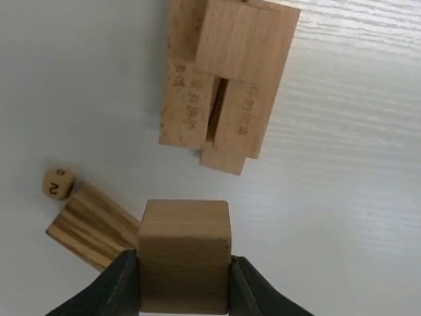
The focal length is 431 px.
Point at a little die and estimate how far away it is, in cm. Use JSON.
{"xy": [59, 183], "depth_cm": 25.5}
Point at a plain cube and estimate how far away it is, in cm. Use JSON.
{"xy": [183, 243], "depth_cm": 13.1}
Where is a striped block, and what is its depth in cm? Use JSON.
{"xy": [90, 229], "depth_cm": 25.0}
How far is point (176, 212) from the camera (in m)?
0.144
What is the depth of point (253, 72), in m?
0.177
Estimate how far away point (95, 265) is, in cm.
26.1
